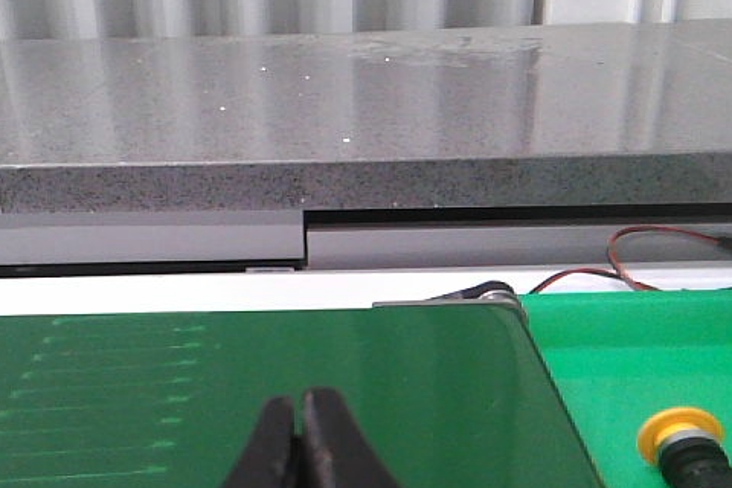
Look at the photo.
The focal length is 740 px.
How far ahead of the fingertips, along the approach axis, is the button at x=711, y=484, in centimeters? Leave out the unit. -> 13.6
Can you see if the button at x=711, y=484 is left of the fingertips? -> no
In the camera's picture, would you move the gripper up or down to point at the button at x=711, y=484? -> down
